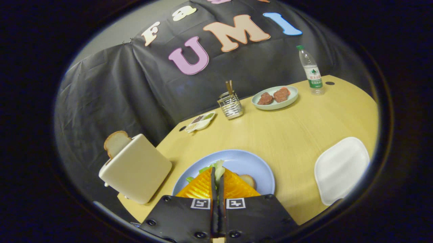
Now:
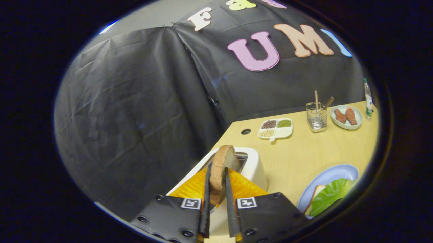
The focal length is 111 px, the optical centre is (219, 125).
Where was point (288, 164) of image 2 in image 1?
[194, 150]
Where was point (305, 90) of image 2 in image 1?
[238, 82]
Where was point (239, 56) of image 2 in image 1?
[177, 64]
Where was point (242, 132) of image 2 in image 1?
[180, 129]
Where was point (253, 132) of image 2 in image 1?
[186, 129]
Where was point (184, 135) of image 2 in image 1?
hidden
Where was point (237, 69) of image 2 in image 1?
[177, 76]
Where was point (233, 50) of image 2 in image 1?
[173, 59]
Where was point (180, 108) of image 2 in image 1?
[133, 116]
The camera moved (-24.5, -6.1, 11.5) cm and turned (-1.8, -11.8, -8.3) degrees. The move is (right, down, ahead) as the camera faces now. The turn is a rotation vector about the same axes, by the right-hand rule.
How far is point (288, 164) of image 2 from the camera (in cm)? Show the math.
Same point in image 1: (194, 150)
Lens distortion: too large to triangulate
Estimated depth ≈ 28.6 cm
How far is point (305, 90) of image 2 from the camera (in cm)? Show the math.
Same point in image 1: (238, 82)
Lens distortion: too large to triangulate
Estimated depth ≈ 52.3 cm
